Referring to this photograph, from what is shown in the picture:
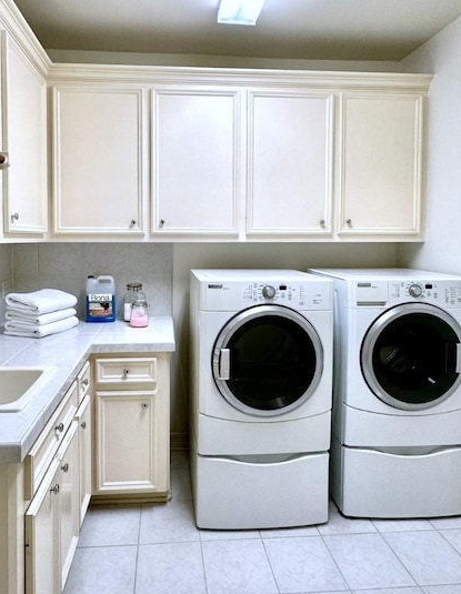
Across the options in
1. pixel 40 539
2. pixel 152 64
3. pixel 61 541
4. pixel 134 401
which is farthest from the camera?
pixel 152 64

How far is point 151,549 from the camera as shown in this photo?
78.2 inches

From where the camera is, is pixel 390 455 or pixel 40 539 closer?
pixel 40 539

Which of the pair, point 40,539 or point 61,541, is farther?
point 61,541

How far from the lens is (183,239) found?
2.39m

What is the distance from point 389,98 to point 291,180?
0.76 metres

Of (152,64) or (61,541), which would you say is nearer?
(61,541)

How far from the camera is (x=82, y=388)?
1.89 m

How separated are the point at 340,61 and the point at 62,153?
193cm

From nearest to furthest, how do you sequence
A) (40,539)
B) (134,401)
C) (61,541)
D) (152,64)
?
(40,539)
(61,541)
(134,401)
(152,64)

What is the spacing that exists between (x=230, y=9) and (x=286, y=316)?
1.54 m

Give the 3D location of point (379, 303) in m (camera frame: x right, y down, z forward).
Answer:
(0.71, 0.02, 2.16)

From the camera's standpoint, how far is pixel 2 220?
1685mm

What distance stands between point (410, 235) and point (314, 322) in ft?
3.19

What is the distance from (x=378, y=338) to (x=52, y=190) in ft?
6.10

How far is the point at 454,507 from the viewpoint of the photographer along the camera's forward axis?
2.36m

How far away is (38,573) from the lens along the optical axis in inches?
48.2

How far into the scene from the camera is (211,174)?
2.35 meters

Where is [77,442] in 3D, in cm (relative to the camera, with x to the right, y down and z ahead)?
(-64, 60, 177)

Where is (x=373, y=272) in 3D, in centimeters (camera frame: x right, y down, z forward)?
(80, -15, 249)

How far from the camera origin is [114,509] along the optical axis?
2.24m

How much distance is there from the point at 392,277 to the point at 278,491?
1198mm

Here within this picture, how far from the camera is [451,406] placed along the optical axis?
2281mm
